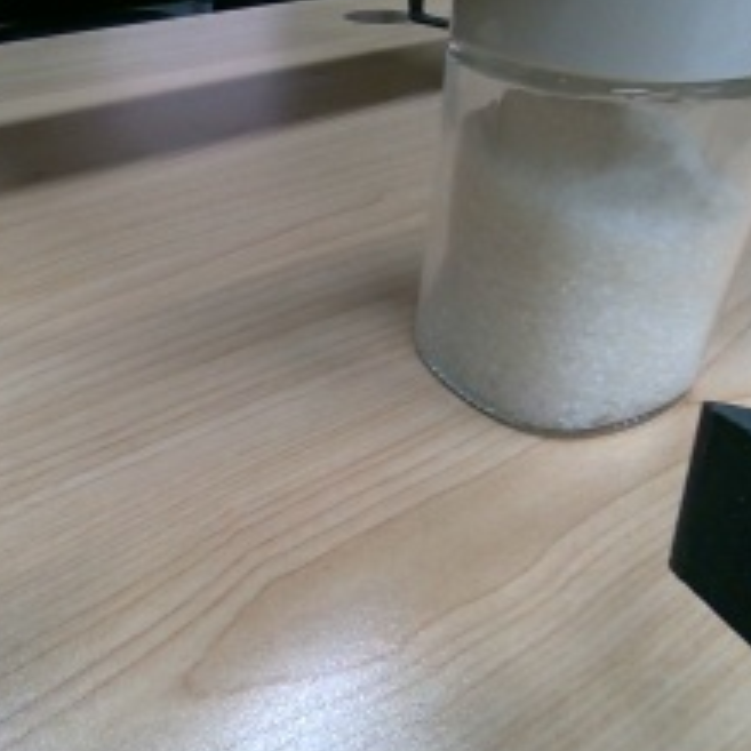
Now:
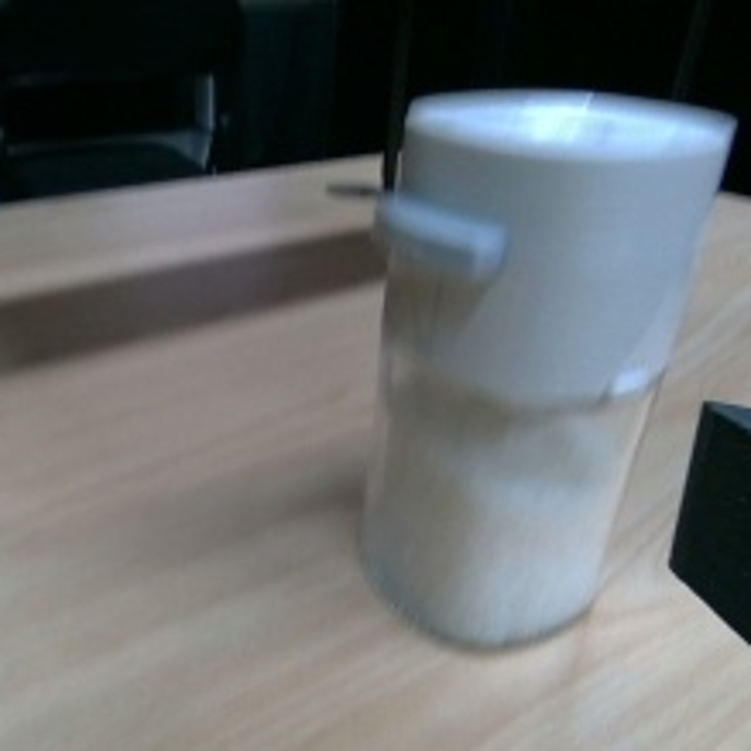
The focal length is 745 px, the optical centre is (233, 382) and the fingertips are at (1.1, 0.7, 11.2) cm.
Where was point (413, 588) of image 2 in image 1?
[485, 369]
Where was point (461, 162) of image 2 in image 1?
out of view
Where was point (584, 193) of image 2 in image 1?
out of view
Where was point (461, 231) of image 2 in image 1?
out of view
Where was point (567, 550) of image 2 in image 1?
[679, 304]
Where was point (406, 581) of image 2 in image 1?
[476, 363]
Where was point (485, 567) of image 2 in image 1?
[578, 329]
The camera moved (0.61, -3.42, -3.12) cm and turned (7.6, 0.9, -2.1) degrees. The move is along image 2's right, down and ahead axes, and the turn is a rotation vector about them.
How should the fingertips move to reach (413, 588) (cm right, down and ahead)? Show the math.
Same point in image 1: (485, 369)
Lens distortion: small
Without the rotation = (485, 369) rotated by (-7.6, -0.9, 2.1) degrees = (472, 477)
Disparity in y = 477 - 588 = -111 px
Pixels from centre = 477 - 382 = 95 px
Depth = (focal length * move down - pixels from centre * move ahead) / disparity = (745 * (-3.42) - 95 * (-3.12)) / (-111) = (-2547.9 - (-296.4)) / (-111) = -2251.5 / (-111) = 20.3 cm
Right of the camera = (x - centre x) * depth / focal length = (413 - 233) * 20.3 / 745 = 4.9 cm
Down from the camera = (y - centre y) * depth / focal length = (588 - 382) * 20.3 / 745 = 5.6 cm
From the fingertips = (right, down, depth) - fingertips = (4.9, 5.6, 20.3) - (1.1, 0.7, 11.2) = (3.8, 4.9, 9.1) cm
Between the fingers? no
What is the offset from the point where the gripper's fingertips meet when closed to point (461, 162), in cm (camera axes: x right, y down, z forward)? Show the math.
Same point in image 1: out of view, so can't triangulate
Depth ≈ 15.6 cm
Right of the camera = (x - centre x) * depth / focal length = (461 - 233) * 15.6 / 745 = 4.8 cm
Down from the camera = (y - centre y) * depth / focal length = (162 - 382) * 15.6 / 745 = -4.6 cm
From the fingertips = (right, down, depth) - fingertips = (4.8, -4.6, 15.6) - (1.1, 0.7, 11.2) = (3.7, -5.3, 4.4) cm
Between the fingers? no
